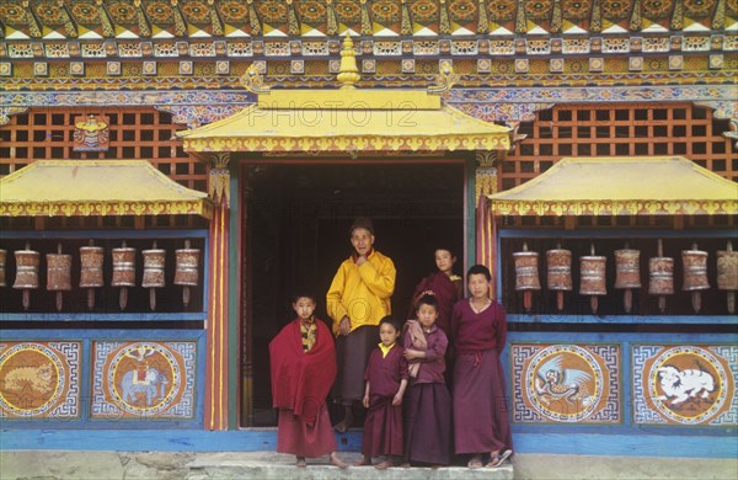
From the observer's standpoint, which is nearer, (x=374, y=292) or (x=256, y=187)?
(x=374, y=292)

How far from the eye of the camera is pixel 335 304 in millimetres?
8117

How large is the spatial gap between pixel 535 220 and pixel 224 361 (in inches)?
116

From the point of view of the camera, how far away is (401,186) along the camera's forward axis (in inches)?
461

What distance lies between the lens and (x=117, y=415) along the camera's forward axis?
8.09 meters

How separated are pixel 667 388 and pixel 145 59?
5363mm

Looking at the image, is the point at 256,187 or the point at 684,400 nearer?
the point at 684,400

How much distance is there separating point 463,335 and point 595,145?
7.06 ft

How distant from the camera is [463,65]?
27.2 feet

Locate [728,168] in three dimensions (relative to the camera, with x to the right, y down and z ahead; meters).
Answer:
(3.13, -0.63, 8.12)

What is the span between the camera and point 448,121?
766cm

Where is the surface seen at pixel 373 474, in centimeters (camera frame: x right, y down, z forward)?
(3, 183, 729)

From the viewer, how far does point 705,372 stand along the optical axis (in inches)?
308

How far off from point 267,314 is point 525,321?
12.3ft

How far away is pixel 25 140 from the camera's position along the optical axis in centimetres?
855

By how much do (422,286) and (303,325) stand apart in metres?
1.10

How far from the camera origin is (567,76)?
823 cm

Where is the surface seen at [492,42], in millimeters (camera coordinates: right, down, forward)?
(1083, -1730, 8188)

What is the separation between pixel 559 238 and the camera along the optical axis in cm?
802

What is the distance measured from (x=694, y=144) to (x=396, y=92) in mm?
2718
